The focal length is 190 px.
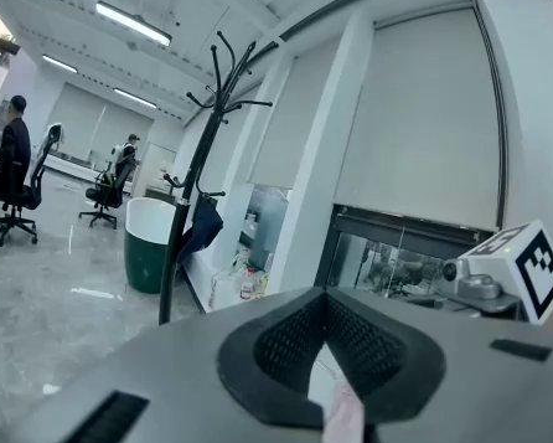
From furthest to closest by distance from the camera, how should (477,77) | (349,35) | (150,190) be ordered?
(150,190)
(349,35)
(477,77)

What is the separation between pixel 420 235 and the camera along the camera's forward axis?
2.117 feet

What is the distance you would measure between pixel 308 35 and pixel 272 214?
1.811 metres

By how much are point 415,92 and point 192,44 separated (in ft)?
10.259

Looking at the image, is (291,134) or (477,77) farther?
(291,134)

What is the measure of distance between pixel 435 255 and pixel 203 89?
4.406 meters

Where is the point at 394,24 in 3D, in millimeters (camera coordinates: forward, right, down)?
(714, 768, -1415)

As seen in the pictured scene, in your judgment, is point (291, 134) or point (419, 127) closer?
point (419, 127)

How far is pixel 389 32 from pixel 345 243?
154.0 centimetres

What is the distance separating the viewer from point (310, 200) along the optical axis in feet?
2.822

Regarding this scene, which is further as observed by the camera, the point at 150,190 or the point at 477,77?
the point at 150,190

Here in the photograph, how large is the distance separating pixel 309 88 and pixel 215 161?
1827 mm

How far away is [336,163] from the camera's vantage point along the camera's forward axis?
0.910m

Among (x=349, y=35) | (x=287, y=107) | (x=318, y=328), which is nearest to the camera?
(x=318, y=328)

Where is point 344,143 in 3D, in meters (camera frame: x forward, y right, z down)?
(0.911, 0.358, -0.425)

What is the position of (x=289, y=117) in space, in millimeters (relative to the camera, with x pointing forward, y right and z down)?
(1334, 75, -813)

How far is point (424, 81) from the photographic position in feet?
1.933

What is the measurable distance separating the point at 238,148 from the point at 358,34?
51.57 inches

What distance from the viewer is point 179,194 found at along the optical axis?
3232 mm

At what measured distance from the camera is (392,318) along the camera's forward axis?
7.1 cm

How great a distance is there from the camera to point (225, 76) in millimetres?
2477

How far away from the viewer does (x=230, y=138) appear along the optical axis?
239.0 centimetres

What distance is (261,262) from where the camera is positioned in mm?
1847
